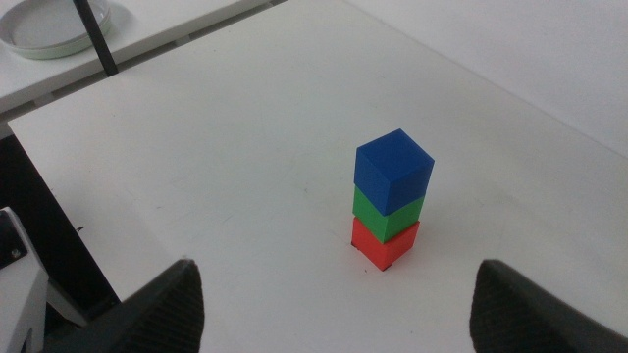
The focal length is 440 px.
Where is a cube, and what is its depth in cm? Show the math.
Location: (393, 163)
Opposite edges: (359, 188), (426, 153)
Size in pixels = √((426 - 359)² + (188 - 153)²) = 76 px
Actual size ≈ 6.9 cm
Distance from the camera = focal length · actual size / size in pixels = 440 · 6.9 / 76 = 39.9 cm
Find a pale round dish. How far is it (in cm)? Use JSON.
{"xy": [42, 28], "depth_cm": 76.4}
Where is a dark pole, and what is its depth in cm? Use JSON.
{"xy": [108, 59], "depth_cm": 68.4}
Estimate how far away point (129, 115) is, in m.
0.643
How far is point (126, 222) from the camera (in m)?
0.522
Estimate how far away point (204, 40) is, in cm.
76.8
